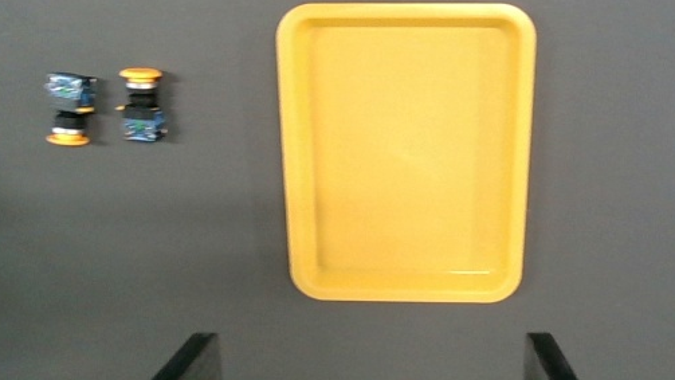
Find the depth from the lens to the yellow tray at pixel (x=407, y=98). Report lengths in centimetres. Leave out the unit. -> 57.6
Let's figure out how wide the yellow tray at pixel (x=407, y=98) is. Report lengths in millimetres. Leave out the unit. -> 265
